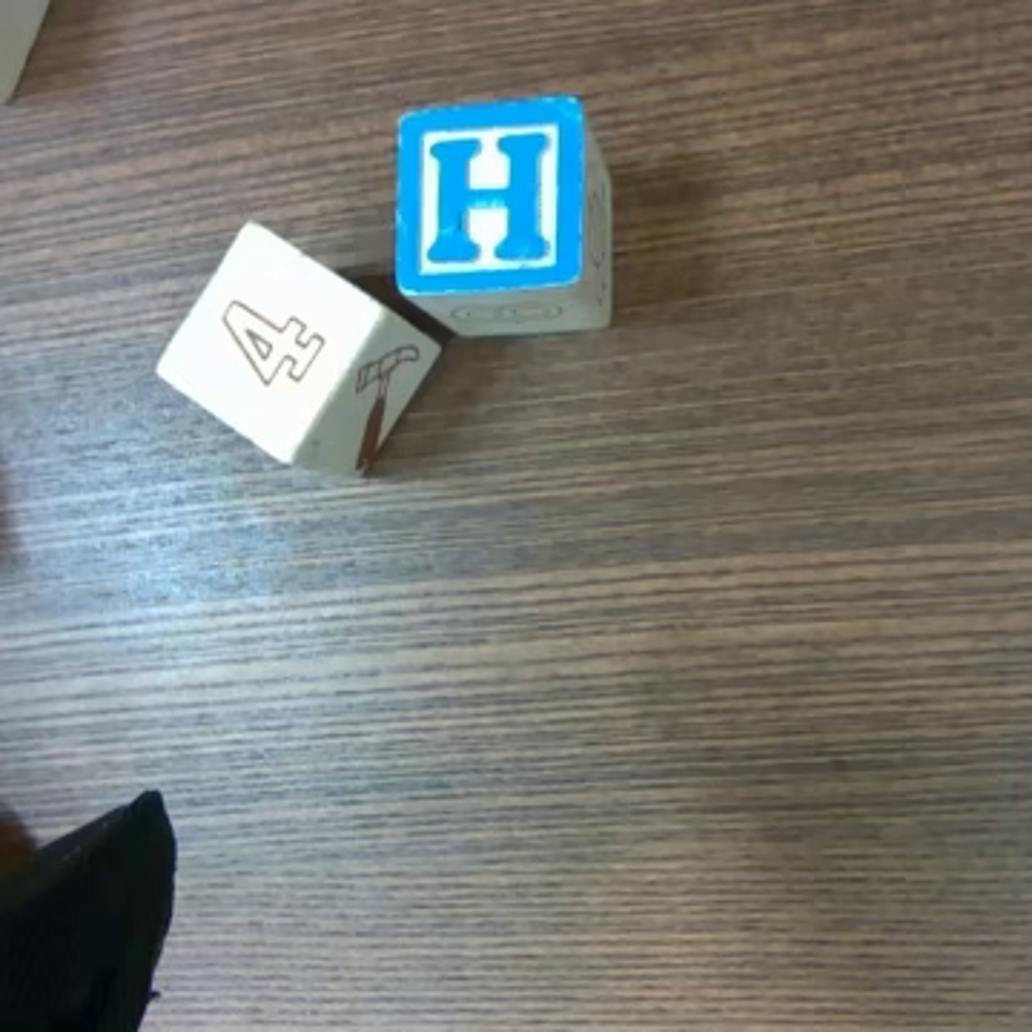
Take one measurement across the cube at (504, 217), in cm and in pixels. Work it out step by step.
Actual size ≈ 3.8 cm
Edges: (504, 101), (504, 333)
Size in the image = 333 − 101 = 232 px
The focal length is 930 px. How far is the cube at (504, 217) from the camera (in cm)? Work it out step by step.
Depth = focal length × actual size / size in the image = 930 × 3.8 / 232 = 15.2 cm
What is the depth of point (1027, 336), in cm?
16.4
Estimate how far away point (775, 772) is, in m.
0.166
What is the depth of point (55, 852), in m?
0.078
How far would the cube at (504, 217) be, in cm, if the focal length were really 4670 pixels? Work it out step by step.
Depth = focal length × actual size / size in the image = 4670 × 3.8 / 232 = 76.5 cm
